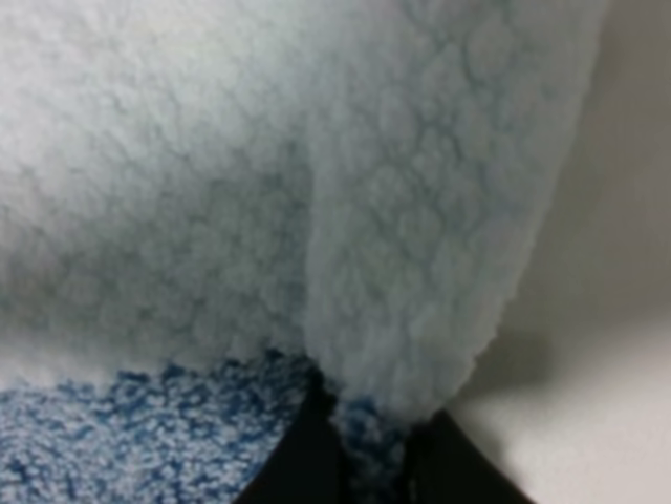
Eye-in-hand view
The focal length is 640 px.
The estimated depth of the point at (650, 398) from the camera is 0.12 m.
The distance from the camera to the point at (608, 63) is 0.10 m.
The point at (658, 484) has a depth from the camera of 0.12 m.
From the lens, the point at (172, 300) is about 0.11 m away.
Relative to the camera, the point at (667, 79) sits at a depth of 0.10 m.
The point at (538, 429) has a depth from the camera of 0.12 m.
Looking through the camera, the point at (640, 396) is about 0.12 m away.
